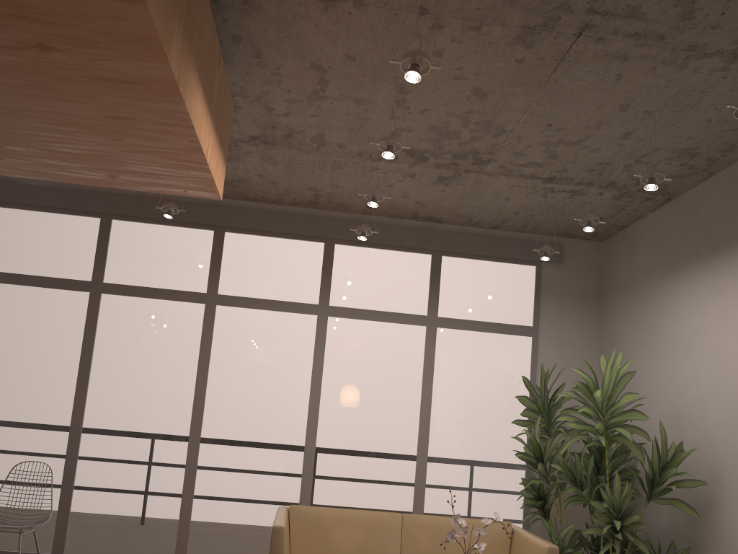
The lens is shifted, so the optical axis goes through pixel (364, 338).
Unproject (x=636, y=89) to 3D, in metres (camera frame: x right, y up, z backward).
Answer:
(1.51, 1.38, -3.52)

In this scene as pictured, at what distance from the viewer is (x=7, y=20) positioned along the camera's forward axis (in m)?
2.05

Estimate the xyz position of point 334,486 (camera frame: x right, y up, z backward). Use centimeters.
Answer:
(-27, -132, -567)

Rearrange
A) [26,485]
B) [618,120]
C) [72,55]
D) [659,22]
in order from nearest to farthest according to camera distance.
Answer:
[72,55] < [659,22] < [618,120] < [26,485]

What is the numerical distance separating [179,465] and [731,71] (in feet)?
16.0

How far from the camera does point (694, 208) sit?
472 centimetres

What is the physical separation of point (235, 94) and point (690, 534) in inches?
166

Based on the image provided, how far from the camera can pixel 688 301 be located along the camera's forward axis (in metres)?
4.68

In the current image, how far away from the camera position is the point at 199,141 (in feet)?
9.32

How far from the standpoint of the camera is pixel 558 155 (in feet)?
14.5

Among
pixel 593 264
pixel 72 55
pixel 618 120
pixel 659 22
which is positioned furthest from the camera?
pixel 593 264

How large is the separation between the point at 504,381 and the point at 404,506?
4.82 ft

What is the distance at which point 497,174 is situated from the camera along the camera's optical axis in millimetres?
4826

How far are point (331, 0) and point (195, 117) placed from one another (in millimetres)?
910

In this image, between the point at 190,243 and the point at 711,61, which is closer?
the point at 711,61

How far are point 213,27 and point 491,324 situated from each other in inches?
151

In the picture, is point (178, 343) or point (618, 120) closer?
point (618, 120)

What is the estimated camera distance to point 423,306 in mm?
5959

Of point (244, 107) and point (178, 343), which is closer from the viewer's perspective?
point (244, 107)

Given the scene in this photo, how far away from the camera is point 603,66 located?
3.34 meters

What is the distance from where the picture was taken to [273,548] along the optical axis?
3.78m

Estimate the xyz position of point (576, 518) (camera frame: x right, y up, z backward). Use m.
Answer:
(1.95, -1.65, -5.85)

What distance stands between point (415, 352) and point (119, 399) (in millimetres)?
2680
